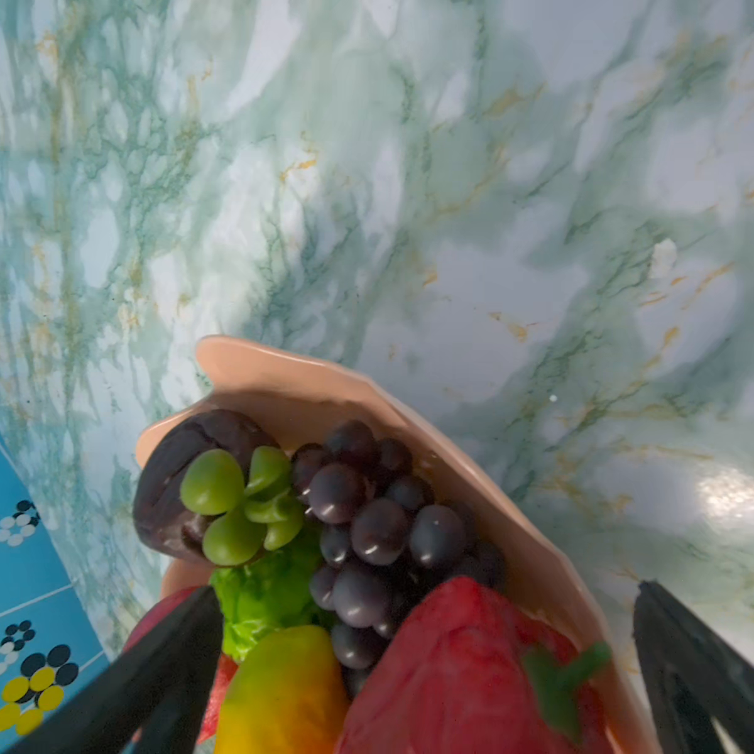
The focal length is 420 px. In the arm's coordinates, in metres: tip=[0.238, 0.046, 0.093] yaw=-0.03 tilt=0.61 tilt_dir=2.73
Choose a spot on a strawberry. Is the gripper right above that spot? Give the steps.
Strawberry: pixel (455, 672)
Spot straight below the gripper: (539, 457)
Gap right in the picture ≈ 0.007 m, after correcting for the viewing angle (in raw pixels, the point is left of the landing spot)
Gap up in the picture ≈ -0.014 m
Picture right, in the arm's axes = (cos(yaw), sin(yaw)) = (cos(-0.03), sin(-0.03)) = (1.000, -0.030)
Picture up, in the arm's axes = (-sin(yaw), cos(yaw)) = (0.030, 1.000)
Move = gap right · picture right + gap up · picture up = 0.007 · (1.000, -0.030) + (-0.014) · (0.030, 1.000) = (0.007, -0.014) m
Target = tip + move = (0.238, 0.046) + (0.007, -0.014) = (0.245, 0.032) m
Distance to move = √(0.007² + (-0.014)²) = 0.016 m
Lined up (within 0.02 m)? 0.016 < 0.02, so yes
